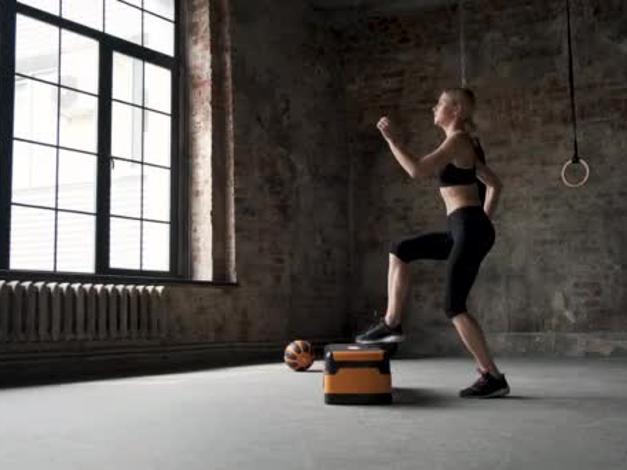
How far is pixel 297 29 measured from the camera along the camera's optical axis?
8930mm

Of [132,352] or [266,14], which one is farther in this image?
[266,14]

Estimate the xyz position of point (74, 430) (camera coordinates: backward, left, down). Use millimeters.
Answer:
(-2998, 962, 791)

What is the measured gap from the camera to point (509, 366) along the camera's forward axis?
6.68 m

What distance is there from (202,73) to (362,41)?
2.69 metres

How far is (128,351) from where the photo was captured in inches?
247

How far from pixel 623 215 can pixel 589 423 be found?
17.5 feet

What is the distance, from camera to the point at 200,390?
4622 millimetres

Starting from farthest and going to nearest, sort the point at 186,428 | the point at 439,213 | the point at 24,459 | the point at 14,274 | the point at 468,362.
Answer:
the point at 439,213 > the point at 468,362 > the point at 14,274 > the point at 186,428 > the point at 24,459

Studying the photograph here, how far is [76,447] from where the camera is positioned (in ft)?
8.60

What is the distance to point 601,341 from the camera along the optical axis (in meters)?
7.94

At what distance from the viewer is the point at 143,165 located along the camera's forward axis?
7.05 metres

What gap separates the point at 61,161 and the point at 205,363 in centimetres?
230

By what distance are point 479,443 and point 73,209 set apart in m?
4.52

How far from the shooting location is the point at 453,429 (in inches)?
118

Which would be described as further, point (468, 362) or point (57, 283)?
point (468, 362)

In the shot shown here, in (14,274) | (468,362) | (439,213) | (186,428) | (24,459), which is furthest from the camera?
(439,213)

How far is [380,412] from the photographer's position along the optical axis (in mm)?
3513

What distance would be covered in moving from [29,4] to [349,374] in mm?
4272

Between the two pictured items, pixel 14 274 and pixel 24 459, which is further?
pixel 14 274

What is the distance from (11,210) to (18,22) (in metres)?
1.55

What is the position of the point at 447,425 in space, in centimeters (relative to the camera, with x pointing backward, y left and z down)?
(-311, -55, 78)

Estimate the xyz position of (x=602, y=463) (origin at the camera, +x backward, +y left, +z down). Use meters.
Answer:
(-2.34, -0.88, 0.70)
